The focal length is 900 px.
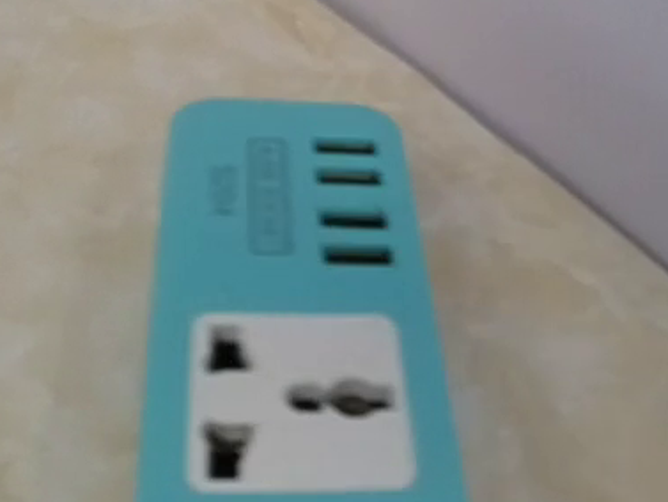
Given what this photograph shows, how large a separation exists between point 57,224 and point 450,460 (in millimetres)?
110

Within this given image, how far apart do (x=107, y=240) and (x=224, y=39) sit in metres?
0.078

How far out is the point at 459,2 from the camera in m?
0.244

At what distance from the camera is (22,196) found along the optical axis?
0.202 m

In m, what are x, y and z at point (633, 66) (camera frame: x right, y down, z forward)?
(0.074, -0.046, 0.217)

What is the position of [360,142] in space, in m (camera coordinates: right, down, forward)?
(0.005, -0.022, 0.186)

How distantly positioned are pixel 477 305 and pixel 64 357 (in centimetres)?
9.6

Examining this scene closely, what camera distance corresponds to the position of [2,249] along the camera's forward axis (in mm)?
192

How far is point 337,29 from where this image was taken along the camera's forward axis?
10.40 inches

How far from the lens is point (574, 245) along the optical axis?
0.765 ft

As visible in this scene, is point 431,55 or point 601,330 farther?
point 431,55

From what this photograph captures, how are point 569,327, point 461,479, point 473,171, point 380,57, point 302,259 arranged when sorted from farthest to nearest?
point 380,57 > point 473,171 > point 569,327 > point 302,259 > point 461,479

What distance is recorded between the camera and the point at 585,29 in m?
0.221

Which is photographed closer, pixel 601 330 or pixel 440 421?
pixel 440 421

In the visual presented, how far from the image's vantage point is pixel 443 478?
0.131 metres

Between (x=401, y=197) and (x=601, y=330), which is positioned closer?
(x=401, y=197)

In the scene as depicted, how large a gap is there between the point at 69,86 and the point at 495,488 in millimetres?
143

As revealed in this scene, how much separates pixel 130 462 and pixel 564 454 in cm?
9.4

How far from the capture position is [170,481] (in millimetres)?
127

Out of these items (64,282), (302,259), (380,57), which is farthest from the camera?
(380,57)

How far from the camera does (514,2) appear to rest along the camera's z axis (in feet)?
0.761

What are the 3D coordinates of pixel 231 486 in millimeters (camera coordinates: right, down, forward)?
(-15, 34, 127)

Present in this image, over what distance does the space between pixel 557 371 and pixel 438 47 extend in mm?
102
